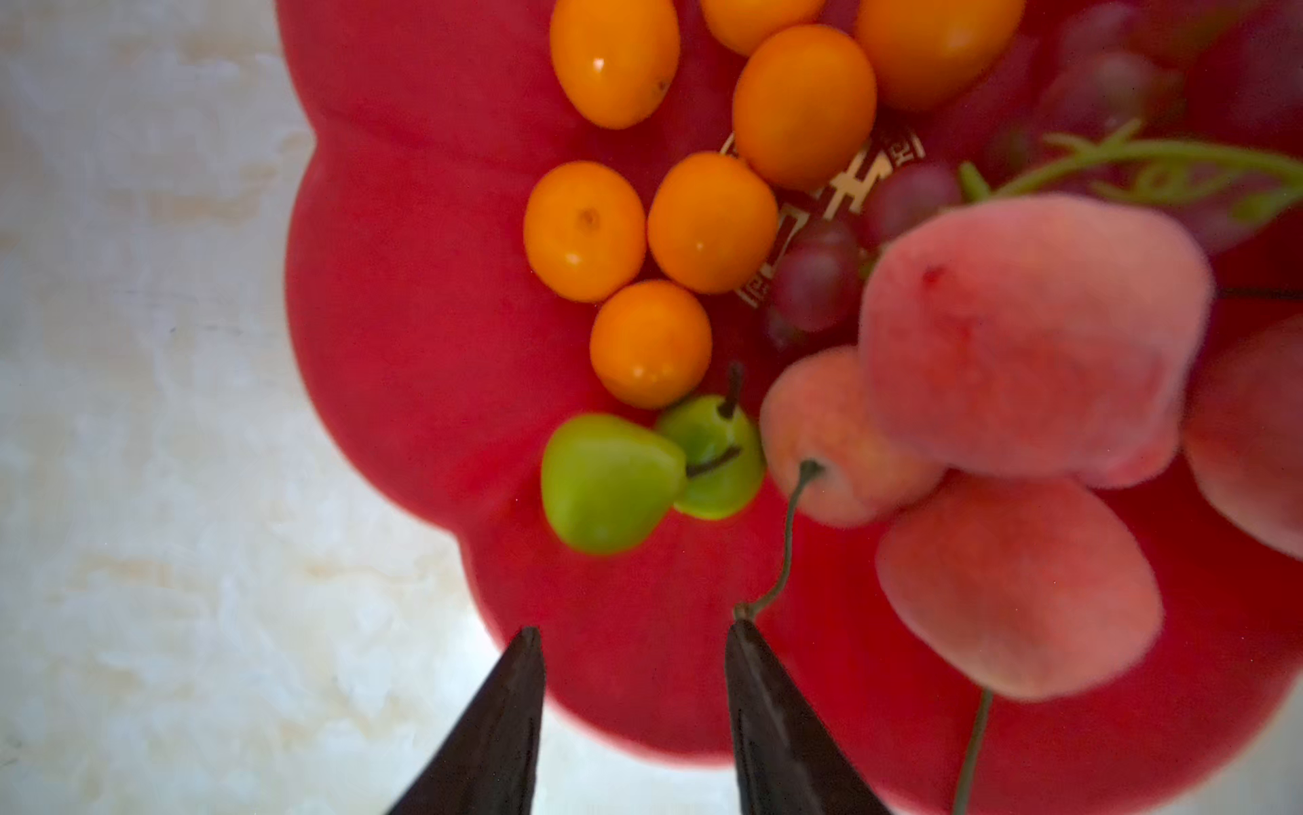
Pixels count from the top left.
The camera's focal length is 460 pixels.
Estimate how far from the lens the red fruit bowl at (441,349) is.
roughly 11.9 cm
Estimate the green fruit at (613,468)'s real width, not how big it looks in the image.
roughly 3.1 cm
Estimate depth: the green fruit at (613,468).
roughly 10.1 cm
